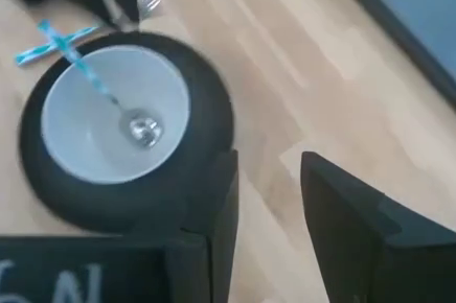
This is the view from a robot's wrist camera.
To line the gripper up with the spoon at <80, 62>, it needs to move 0.188m left.
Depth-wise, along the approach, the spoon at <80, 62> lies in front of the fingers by 0.269m.
